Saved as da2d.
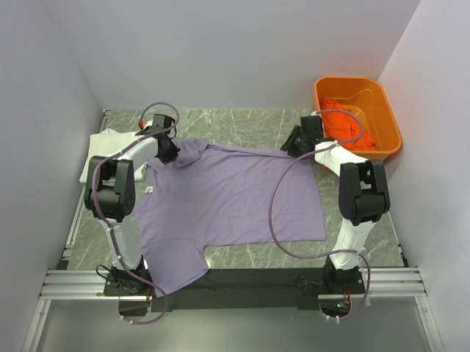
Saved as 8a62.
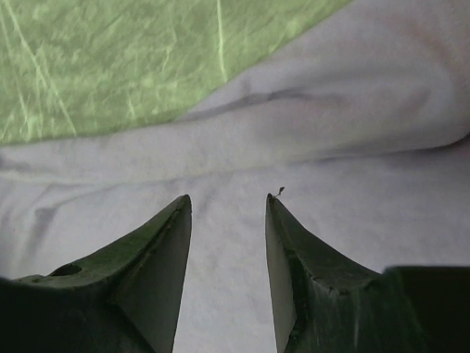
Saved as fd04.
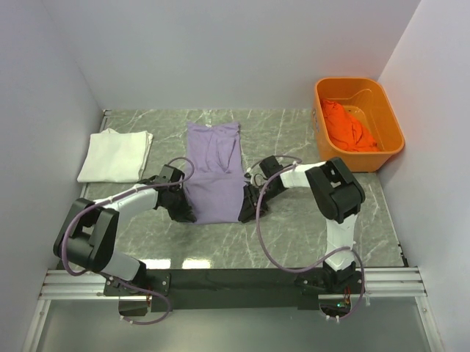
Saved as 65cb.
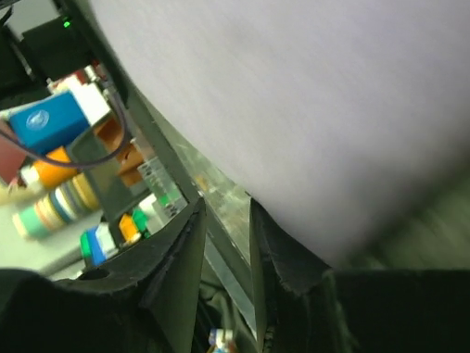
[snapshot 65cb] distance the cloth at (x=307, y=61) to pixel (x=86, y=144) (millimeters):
1609
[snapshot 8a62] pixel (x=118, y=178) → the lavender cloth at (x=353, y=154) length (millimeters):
146
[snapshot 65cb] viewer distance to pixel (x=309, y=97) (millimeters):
69
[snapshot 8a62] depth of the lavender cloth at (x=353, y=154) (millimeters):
175
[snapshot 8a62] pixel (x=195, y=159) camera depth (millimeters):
202
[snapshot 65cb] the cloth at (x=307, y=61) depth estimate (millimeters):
62
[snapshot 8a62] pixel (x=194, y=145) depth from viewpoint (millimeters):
200
